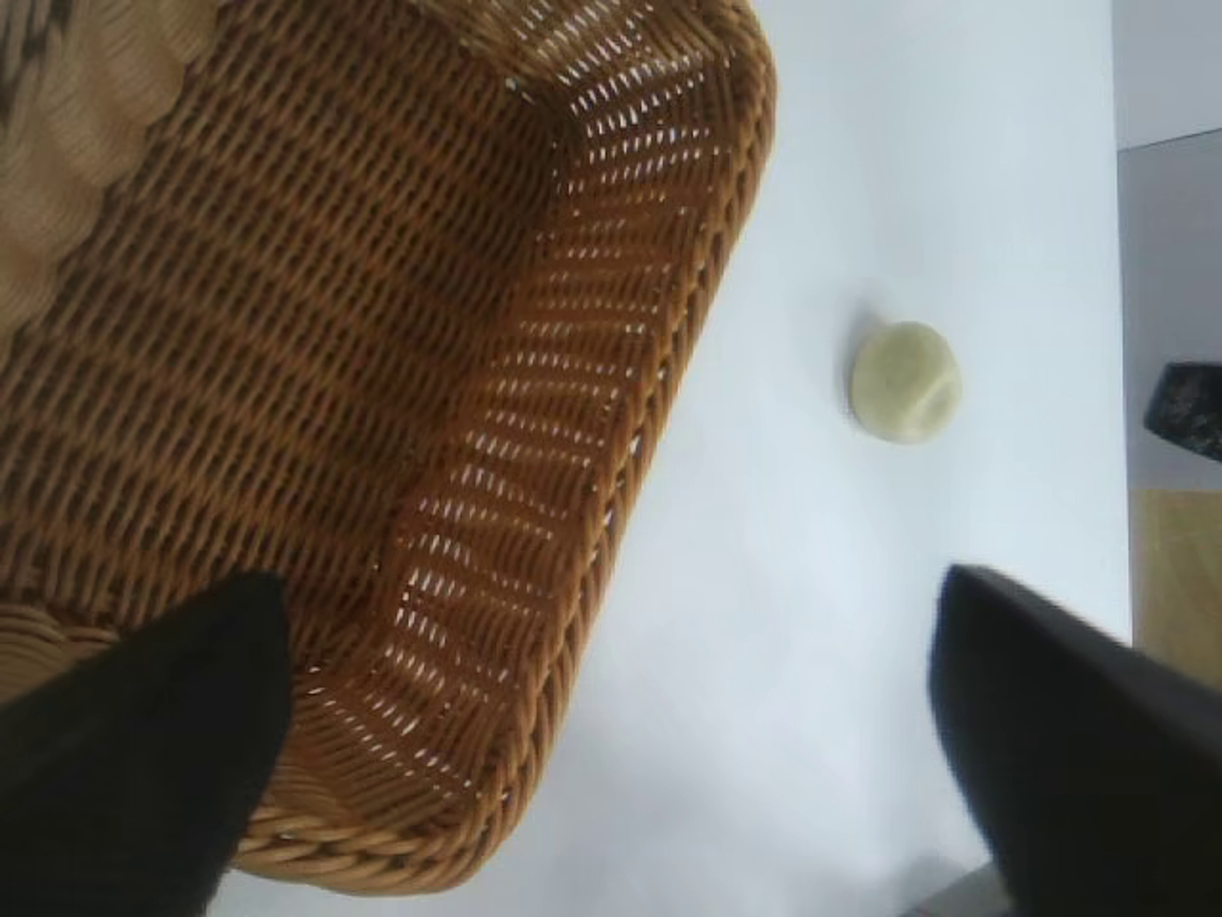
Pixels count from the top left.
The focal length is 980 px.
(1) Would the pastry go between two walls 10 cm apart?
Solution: yep
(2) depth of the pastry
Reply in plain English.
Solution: I'd estimate 49.3 cm.
